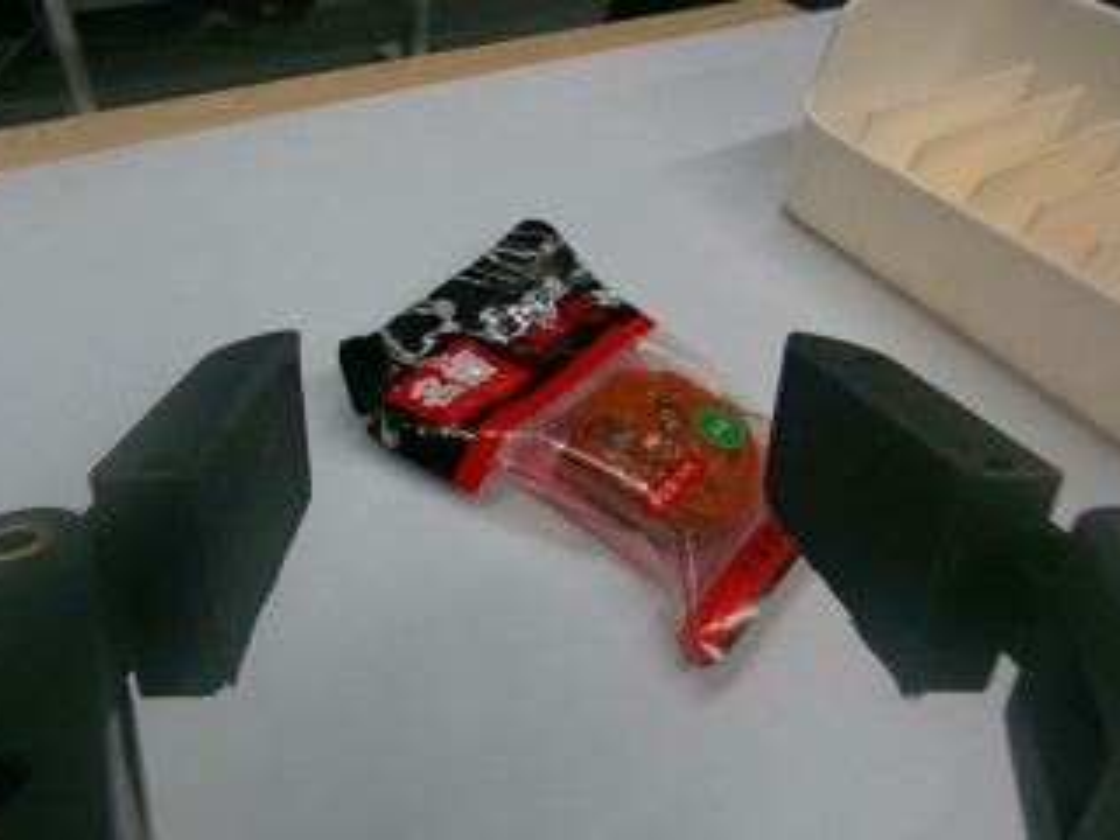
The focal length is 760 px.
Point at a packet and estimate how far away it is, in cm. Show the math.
Position in the image: (523, 379)
Edge pixels: (421, 302), (782, 572)
Span in pixels = sqrt((782 - 421)^2 + (572 - 302)^2) = 451 px
Real span ≈ 15.2 cm
Distance from the camera = focal length * real span / span in pixels = 760 * 15.2 / 451 = 25.6 cm
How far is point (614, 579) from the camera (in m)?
0.225
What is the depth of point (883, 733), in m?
0.202
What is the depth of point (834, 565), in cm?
9.5
